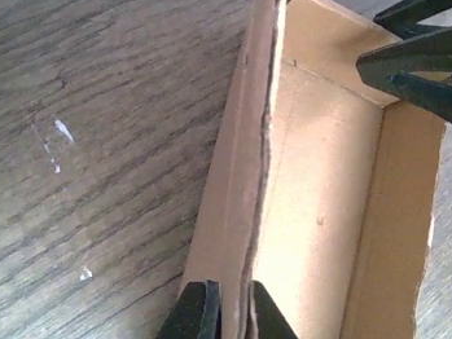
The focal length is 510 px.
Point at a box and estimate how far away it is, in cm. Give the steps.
Pixel: (315, 211)
Opposite edges: (224, 112), (439, 145)
Apparent size = √((439 − 224)² + (145 − 112)²) = 218 px
Physical size ≈ 10.1 cm
Depth = focal length × physical size / apparent size = 510 × 10.1 / 218 = 23.6 cm
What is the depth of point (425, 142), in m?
0.242
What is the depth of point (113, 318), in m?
0.221
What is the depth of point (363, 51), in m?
0.245
